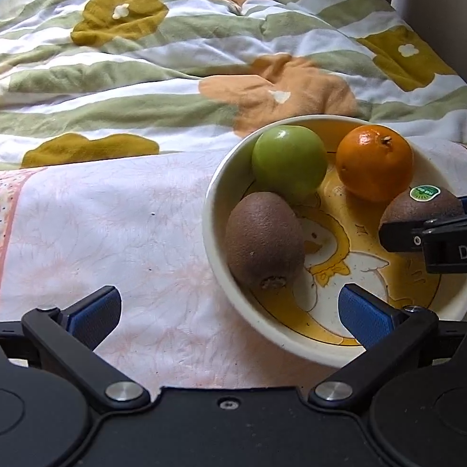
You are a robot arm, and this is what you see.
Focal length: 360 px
Q1. What would you say the width of the brown kiwi located at (262, 233) is?
A1. Best guess: 47 mm.

Q2. Quick one: the green apple located at (288, 160) or the flowered quilt located at (145, 65), which is farther out from the camera?
A2. The flowered quilt is further away.

